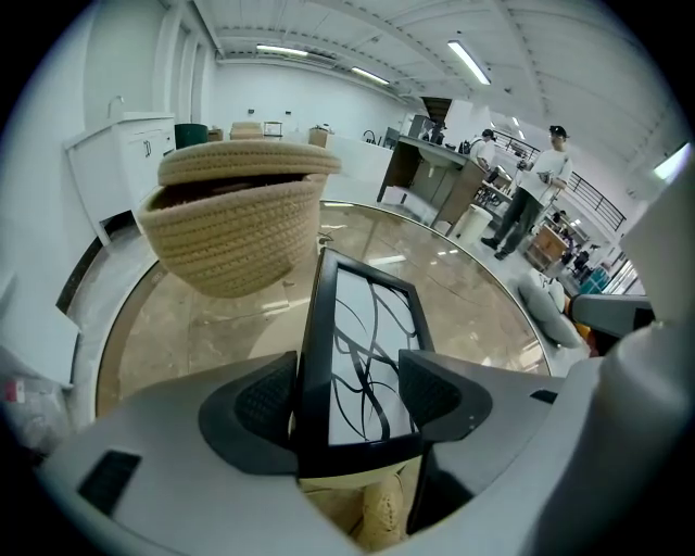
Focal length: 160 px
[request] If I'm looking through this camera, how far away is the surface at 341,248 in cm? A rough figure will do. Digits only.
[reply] 35
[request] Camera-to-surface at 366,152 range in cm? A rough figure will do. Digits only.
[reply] 218
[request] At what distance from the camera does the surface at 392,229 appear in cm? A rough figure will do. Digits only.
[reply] 37
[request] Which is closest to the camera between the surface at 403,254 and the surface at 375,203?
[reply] surface at 403,254
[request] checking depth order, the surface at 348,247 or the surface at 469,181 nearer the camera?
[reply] surface at 348,247
